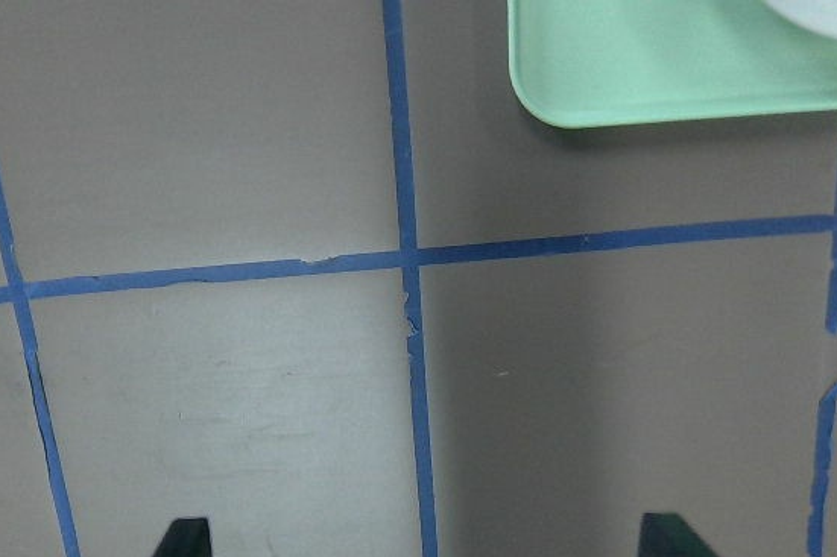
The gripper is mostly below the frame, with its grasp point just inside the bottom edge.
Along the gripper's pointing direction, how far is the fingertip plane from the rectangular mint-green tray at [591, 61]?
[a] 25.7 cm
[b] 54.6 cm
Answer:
a
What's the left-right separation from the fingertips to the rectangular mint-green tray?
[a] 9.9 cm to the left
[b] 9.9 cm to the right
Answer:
b
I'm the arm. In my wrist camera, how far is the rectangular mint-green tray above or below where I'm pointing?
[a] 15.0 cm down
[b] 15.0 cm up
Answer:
b
